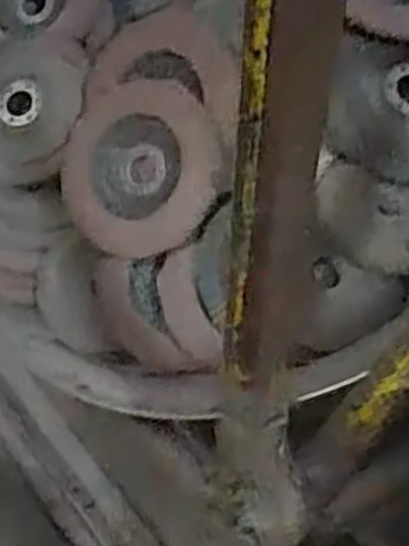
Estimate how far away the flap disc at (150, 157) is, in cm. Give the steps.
Edges: (140, 78), (140, 258)
True span ~ 10.2 cm
Span in the image = 258 - 78 = 180 px
Focal length ~ 890 px
Distance = focal length * true span / span in the image = 890 * 10.2 / 180 = 50.4 cm
